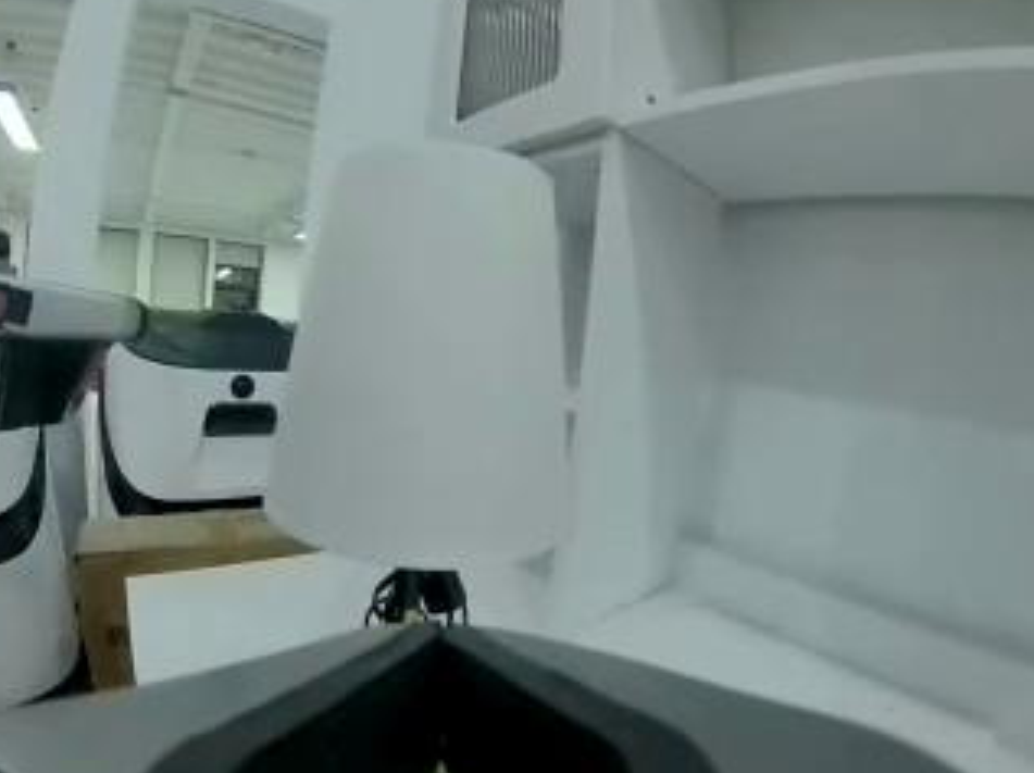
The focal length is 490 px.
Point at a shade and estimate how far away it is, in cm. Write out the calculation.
Pixel: (419, 347)
Edges: (407, 566), (467, 146)
Size in pixels = √((467 − 407)² + (566 − 146)²) = 424 px
Real size ≈ 17.4 cm
Depth = focal length × real size ÷ size in pixels = 490 × 17.4 ÷ 424 = 20.1 cm
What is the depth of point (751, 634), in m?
0.47
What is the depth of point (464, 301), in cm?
19.5
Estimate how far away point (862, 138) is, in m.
0.33
